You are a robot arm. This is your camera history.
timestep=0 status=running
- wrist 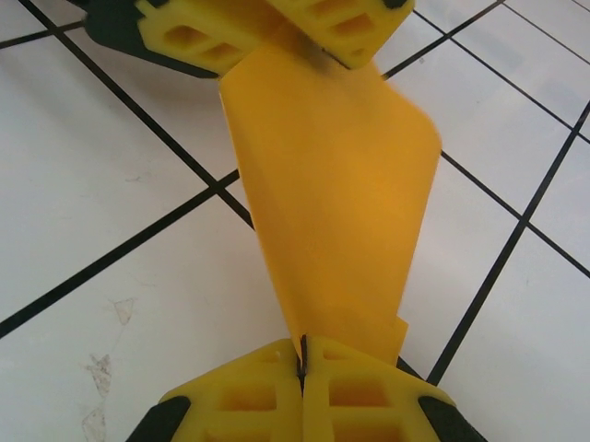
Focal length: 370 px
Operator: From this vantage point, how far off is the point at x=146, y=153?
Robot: That's 13.3 centimeters.
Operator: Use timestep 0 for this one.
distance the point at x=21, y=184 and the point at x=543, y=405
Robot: Best guess: 19.0 centimeters.
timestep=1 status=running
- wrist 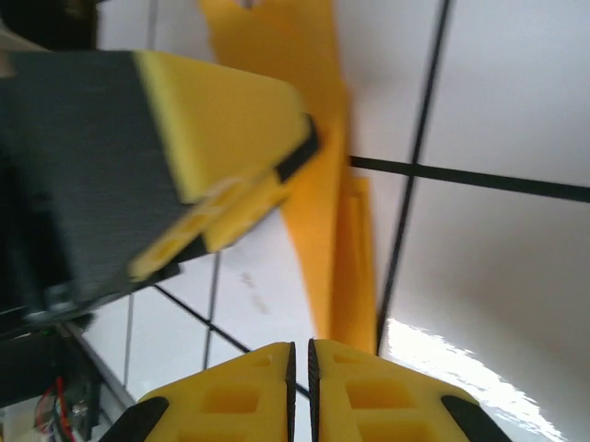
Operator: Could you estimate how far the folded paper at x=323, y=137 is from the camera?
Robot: About 14.1 centimeters.
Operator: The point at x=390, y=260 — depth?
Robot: 12.8 centimeters from the camera.
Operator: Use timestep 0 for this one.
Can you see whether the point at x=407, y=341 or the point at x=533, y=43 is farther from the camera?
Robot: I think the point at x=533, y=43.
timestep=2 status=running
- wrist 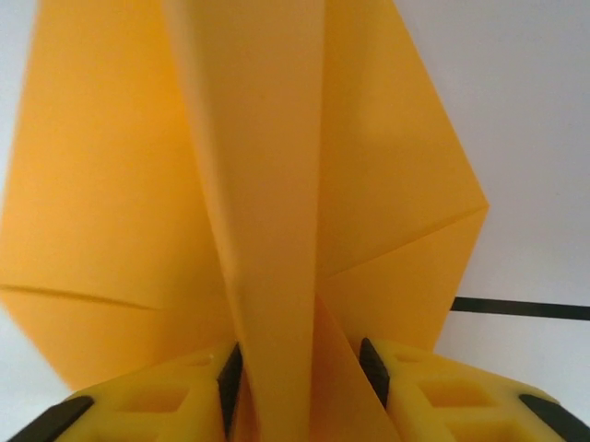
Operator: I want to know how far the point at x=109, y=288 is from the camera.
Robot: Roughly 9.5 centimeters.
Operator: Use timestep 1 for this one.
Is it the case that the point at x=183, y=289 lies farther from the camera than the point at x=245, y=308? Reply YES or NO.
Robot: YES
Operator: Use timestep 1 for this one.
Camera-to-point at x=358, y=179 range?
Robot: 13.5 centimeters, roughly.
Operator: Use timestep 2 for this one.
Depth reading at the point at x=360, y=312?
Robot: Somewhere near 9.7 centimeters.
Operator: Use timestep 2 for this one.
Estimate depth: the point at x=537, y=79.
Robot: Roughly 9.7 centimeters from the viewpoint.
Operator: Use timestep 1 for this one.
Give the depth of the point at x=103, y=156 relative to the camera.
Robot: Close to 8.1 centimeters.
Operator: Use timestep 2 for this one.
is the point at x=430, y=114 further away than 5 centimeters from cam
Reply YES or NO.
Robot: YES
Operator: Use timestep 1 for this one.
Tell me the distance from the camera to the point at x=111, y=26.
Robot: About 28.3 centimeters.
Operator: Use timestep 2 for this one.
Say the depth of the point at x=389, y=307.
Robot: It's about 9.7 centimeters away.
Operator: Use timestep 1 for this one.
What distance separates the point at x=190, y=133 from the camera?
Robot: Somewhere near 7.8 centimeters.
